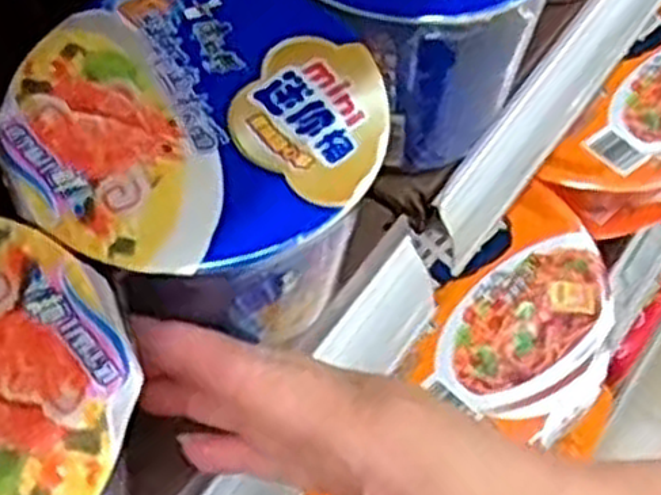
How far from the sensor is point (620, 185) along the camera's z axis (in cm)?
54.1

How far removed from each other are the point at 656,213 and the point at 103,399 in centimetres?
44.6

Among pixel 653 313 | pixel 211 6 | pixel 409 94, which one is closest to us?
pixel 211 6

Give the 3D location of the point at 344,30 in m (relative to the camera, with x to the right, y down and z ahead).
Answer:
(0.004, -0.065, 0.295)

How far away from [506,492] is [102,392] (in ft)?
0.332

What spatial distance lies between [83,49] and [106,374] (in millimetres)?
105

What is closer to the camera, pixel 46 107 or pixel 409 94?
pixel 46 107

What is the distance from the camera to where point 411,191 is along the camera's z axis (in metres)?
0.377

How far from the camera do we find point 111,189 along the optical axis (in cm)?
26.3

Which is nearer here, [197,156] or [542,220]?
[197,156]

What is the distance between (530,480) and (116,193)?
0.427 feet

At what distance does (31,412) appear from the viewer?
0.755 feet

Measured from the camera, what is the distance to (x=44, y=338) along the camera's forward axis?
0.240m

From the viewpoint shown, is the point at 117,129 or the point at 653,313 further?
the point at 653,313

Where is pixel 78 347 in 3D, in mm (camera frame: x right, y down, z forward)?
(-61, 24, 238)

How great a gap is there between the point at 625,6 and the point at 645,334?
2.708 feet

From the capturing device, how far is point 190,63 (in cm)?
28.8

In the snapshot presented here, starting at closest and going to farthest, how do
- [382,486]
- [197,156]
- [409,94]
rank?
1. [382,486]
2. [197,156]
3. [409,94]

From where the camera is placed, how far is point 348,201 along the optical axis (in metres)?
0.262

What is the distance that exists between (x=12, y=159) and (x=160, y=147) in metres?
0.040

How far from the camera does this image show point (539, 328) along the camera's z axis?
48.9 cm

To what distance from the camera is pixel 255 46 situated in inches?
11.47

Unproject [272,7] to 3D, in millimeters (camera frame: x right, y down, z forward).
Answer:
(-18, -74, 302)
